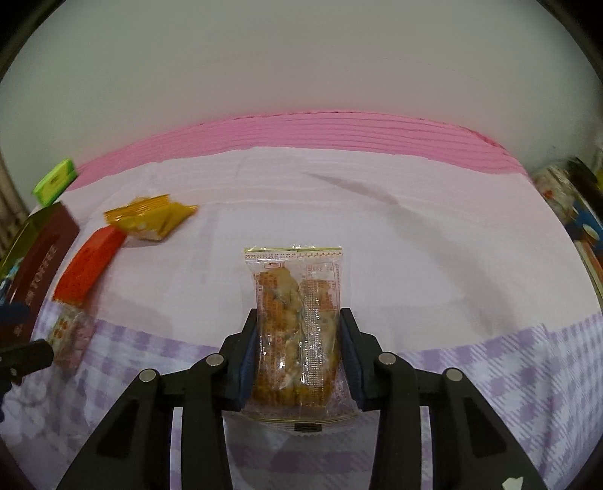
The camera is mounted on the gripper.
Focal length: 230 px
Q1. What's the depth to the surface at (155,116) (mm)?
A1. About 343 mm

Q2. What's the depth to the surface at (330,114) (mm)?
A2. About 332 mm

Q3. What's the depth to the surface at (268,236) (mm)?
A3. About 168 mm

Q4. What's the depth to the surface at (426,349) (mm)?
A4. About 109 mm

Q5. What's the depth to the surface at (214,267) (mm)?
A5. About 151 mm

